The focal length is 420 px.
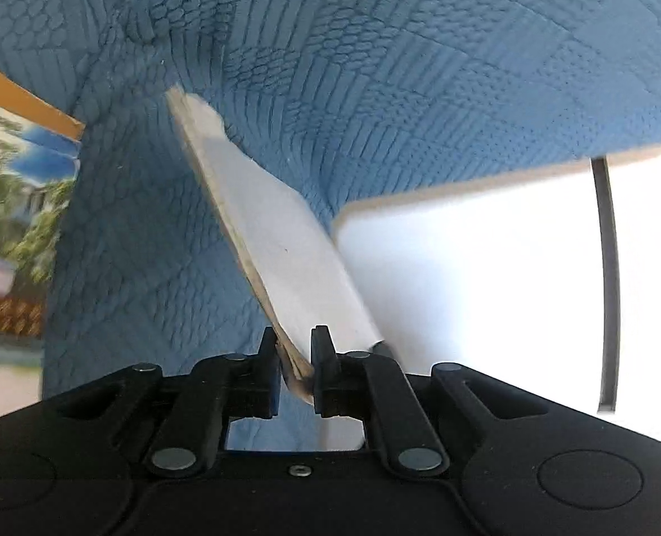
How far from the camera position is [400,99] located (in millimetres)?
379

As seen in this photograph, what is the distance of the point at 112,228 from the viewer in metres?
0.243

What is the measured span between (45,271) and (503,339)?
512 millimetres

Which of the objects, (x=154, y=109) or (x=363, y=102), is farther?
(x=363, y=102)

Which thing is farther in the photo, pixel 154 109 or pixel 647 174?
pixel 647 174

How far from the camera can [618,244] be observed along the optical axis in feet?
1.532

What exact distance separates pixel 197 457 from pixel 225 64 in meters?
0.340

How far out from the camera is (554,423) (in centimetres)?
6.8

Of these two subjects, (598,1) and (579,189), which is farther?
(579,189)

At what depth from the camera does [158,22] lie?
25.6cm

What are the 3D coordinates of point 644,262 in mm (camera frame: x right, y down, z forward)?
(423, 2, 446)

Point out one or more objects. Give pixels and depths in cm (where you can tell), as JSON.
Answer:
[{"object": "blue textured cloth", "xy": [413, 51], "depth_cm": 31.4}, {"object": "black cable", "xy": [610, 275]}, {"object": "white underside", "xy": [284, 230]}]

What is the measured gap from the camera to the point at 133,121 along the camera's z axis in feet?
0.842

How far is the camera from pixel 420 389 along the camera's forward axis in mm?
96

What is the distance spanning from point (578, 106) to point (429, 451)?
1.437 feet

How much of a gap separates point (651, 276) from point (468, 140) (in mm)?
318

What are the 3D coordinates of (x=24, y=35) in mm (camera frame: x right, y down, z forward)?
(-179, -135, 168)

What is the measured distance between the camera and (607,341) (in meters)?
0.450
